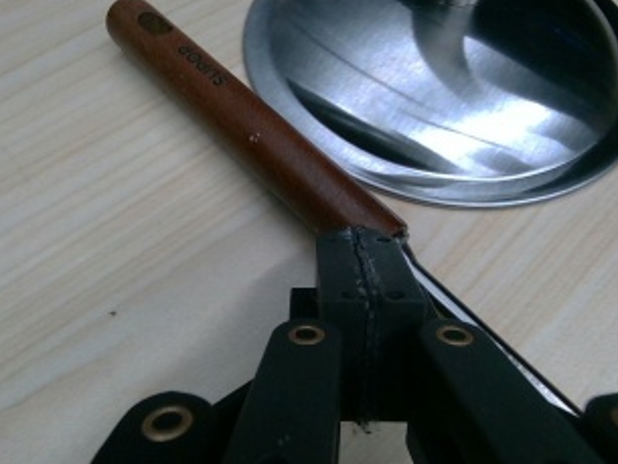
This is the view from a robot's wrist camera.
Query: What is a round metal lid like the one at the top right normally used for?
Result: Covering a pot or pan.
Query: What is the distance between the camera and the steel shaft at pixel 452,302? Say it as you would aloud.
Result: four inches
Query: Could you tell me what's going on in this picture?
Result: A black gripper is holding a utensil by its brown wooden handle over a pale wood-grain surface, with a shiny round metal lid lying nearby.
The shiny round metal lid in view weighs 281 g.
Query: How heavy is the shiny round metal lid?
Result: The shiny round metal lid weighs 281 g.
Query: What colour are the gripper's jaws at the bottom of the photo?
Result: The gripper's jaws are black.
